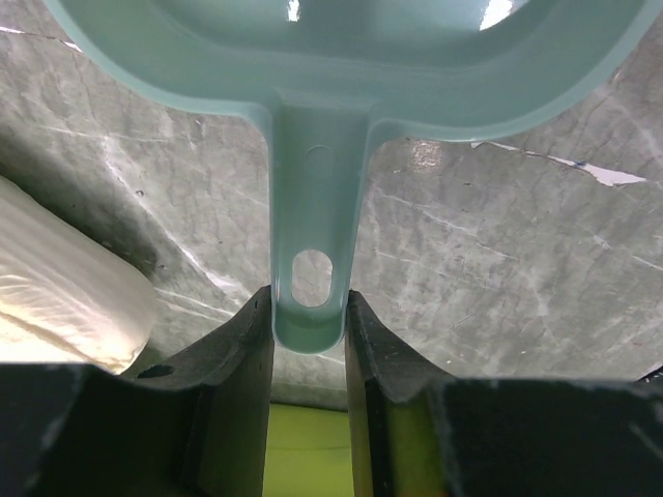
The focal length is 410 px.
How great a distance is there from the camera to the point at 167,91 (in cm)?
10.4

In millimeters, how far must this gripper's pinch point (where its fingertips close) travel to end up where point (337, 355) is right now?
126

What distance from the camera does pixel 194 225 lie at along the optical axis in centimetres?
19.1

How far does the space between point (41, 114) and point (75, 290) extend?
70mm

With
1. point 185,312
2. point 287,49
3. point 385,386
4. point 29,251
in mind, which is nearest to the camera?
point 385,386

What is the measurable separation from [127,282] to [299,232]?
10.8 centimetres

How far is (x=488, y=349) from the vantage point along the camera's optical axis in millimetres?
243

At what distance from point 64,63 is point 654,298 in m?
0.274

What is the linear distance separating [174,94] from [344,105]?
44 mm

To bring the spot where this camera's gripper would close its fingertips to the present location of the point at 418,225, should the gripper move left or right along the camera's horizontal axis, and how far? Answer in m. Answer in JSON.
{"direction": "right", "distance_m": 0.044}

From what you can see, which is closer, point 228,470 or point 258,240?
point 228,470

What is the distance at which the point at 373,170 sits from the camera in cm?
16.0

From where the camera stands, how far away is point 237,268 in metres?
0.211

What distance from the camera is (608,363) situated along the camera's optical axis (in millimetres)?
243

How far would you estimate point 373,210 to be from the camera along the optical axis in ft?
0.572

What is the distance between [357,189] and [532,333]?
0.556ft

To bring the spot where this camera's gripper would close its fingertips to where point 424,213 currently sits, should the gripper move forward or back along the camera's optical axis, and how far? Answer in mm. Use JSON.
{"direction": "forward", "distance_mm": 23}

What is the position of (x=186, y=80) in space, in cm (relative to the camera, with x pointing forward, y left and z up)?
(10.8, 3.8, 4.6)

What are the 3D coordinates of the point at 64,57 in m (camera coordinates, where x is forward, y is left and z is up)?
(0.139, 0.092, 0.067)

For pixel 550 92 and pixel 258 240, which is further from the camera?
pixel 258 240

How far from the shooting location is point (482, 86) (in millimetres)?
109

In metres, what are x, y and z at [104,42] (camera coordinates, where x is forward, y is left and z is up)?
(0.099, 0.056, 0.051)

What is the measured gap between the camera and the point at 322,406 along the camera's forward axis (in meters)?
0.322

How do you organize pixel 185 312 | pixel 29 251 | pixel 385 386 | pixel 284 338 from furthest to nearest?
pixel 185 312 → pixel 29 251 → pixel 284 338 → pixel 385 386

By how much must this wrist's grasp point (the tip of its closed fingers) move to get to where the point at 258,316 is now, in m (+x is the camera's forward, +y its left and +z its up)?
(-0.037, 0.014, 0.000)

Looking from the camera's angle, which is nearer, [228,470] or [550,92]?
[228,470]

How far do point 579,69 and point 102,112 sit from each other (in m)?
0.157
